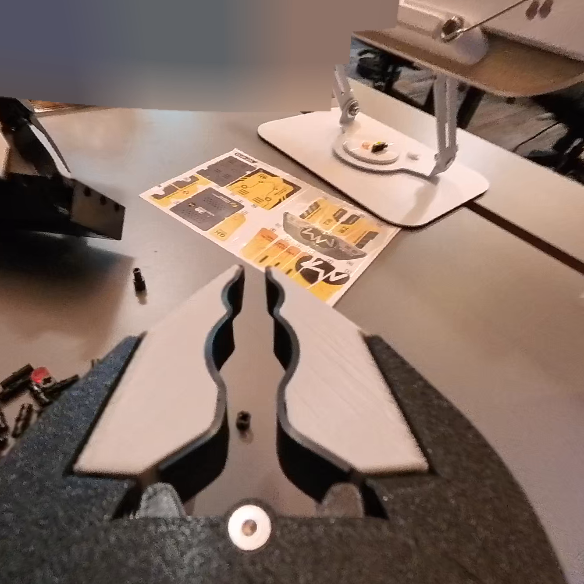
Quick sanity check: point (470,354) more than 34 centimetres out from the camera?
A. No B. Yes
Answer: A
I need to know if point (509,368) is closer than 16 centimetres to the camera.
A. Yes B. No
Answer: B
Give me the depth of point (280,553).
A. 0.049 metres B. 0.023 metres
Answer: A
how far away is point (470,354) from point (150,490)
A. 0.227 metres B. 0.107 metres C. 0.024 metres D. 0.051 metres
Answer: A
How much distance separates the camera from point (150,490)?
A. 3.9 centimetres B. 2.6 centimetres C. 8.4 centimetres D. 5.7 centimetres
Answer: D
